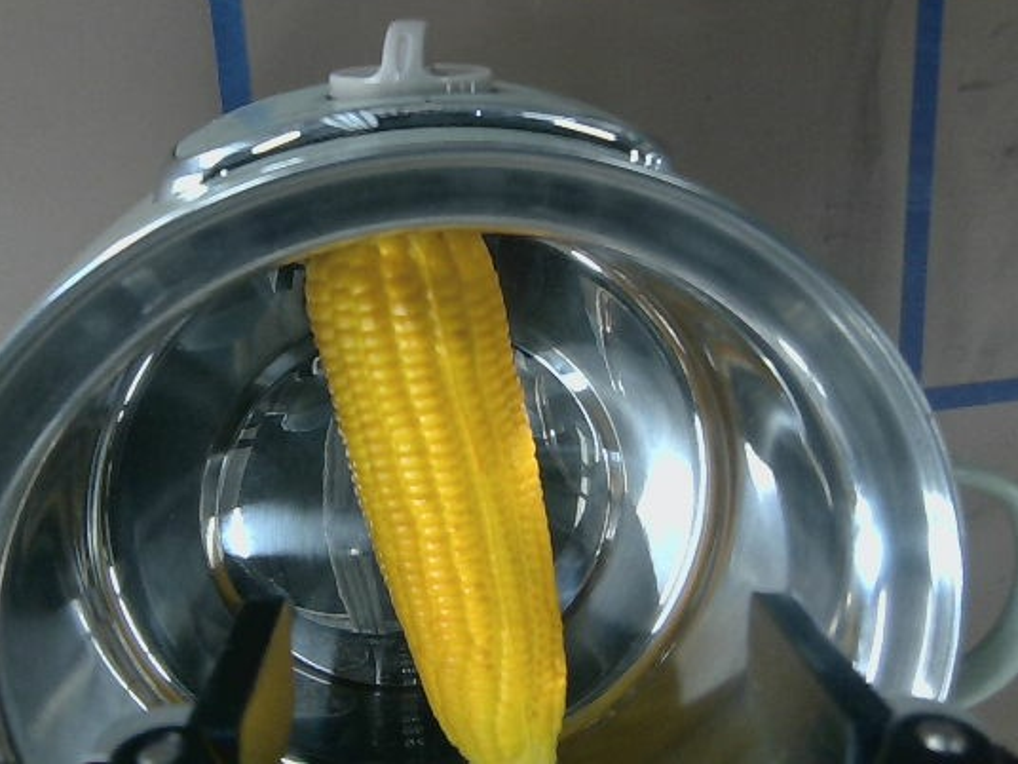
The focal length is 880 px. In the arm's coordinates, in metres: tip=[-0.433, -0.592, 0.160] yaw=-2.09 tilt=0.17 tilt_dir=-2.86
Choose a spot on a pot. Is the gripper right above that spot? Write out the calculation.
Pot: at (143, 458)
Where the gripper would land: (464, 484)
Offset right in the picture ~ -0.085 m
Offset up in the picture ~ -0.004 m
Picture right, in the arm's axes = (cos(yaw), sin(yaw)) = (cos(-2.09), sin(-2.09)) = (-0.496, -0.868)
Picture up, in the arm's axes = (-sin(yaw), cos(yaw)) = (0.868, -0.496)
Move = offset right * picture right + offset up * picture up = -0.085 * (-0.496, -0.868) + (-0.004) * (0.868, -0.496) = (0.039, 0.076) m
Goal = tip + move = (-0.433, -0.592) + (0.039, 0.076) = (-0.394, -0.516) m
Distance to move = sqrt(0.039**2 + 0.076**2) = 0.085 m
Lined up (within 0.02 m)? 0.085 >= 0.02, so no
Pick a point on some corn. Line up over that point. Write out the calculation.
Corn: at (409, 322)
Where the gripper would land: (464, 484)
Offset right in the picture ~ -0.013 m
Offset up in the picture ~ 0.042 m
Picture right, in the arm's axes = (cos(yaw), sin(yaw)) = (cos(-2.09), sin(-2.09)) = (-0.496, -0.868)
Picture up, in the arm's axes = (-sin(yaw), cos(yaw)) = (0.868, -0.496)
Move = offset right * picture right + offset up * picture up = -0.013 * (-0.496, -0.868) + 0.042 * (0.868, -0.496) = (0.043, -0.010) m
Goal = tip + move = (-0.433, -0.592) + (0.043, -0.010) = (-0.390, -0.602) m
Distance to move = sqrt(0.043**2 + (-0.010)**2) = 0.044 m
Lined up to begin with (within 0.02 m)? 0.044 >= 0.02, so no
